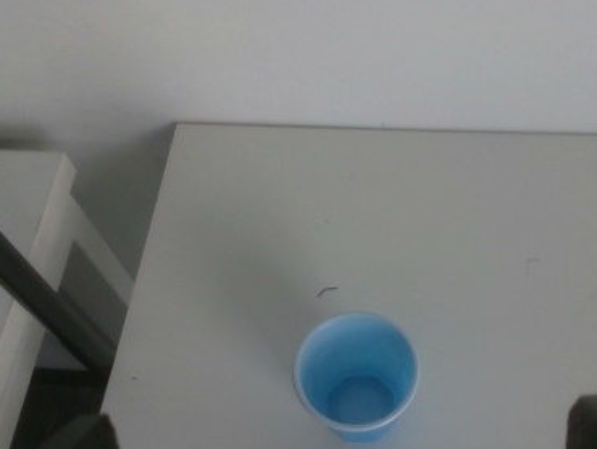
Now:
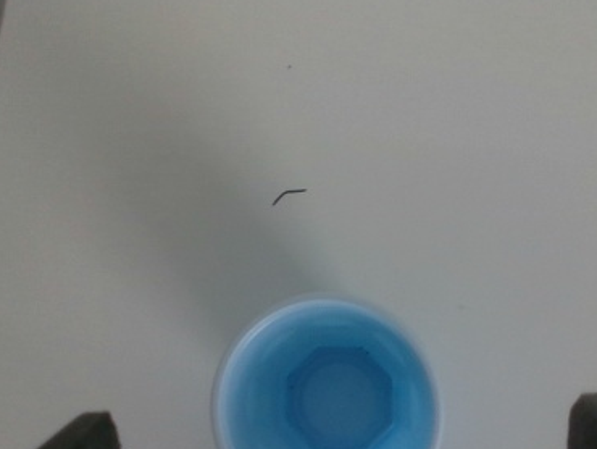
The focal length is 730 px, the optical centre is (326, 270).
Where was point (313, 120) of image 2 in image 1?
[340, 249]
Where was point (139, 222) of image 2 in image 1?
[235, 309]
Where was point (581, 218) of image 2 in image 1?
[504, 298]
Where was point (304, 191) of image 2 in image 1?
[336, 288]
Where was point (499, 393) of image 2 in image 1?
[461, 400]
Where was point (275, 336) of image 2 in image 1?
[324, 344]
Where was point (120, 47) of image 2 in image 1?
[224, 214]
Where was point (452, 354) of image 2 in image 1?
[431, 379]
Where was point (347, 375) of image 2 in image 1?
[366, 392]
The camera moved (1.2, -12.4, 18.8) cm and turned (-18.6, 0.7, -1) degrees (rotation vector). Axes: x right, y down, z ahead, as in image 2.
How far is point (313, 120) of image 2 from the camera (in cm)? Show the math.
Same point in image 1: (340, 249)
Lens distortion: small
Without the rotation = (340, 249) rotated by (18.6, -0.7, 1) degrees = (334, 1)
Disparity in y = 1 - 120 = -119 px
Pixels from centre = 1 - 270 = -269 px
Depth = (focal length · move down - pixels from centre · move ahead) / disparity = (730 · (-12.4) - (-269) · 18.8) / (-119) = (-9052 - (-5057.2)) / (-119) = -3994.8 / (-119) = 33.6 cm
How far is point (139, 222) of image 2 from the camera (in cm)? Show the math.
Same point in image 1: (235, 309)
Lens distortion: small
Without the rotation = (235, 309) rotated by (18.6, -0.7, 1) degrees = (224, 65)
Disparity in y = 65 - 222 = -157 px
Pixels from centre = 65 - 270 = -205 px
Depth = (focal length · move down - pixels from centre · move ahead) / disparity = (730 · (-12.4) - (-205) · 18.8) / (-157) = (-9052 - (-3854)) / (-157) = -5198 / (-157) = 33.1 cm
